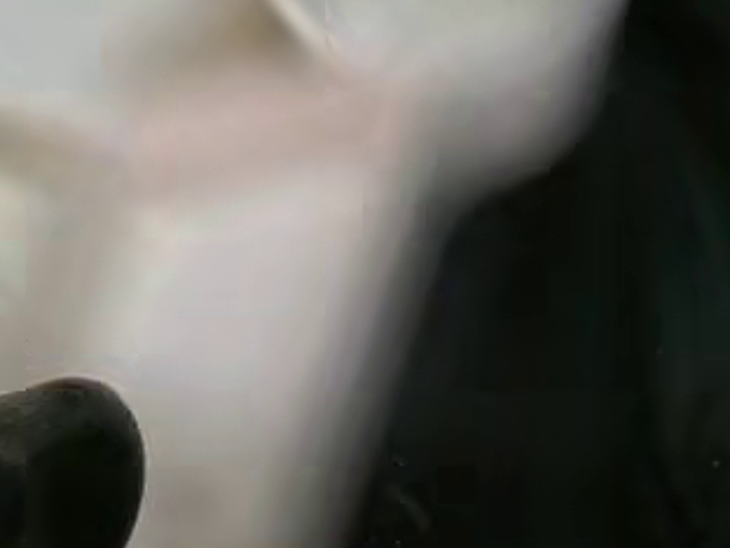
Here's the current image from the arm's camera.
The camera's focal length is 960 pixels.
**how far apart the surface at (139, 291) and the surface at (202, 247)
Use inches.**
0.4 inches

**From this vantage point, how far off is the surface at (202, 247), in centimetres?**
13.2 centimetres

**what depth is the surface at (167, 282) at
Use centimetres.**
13.0 centimetres

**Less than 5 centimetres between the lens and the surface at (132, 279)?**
no

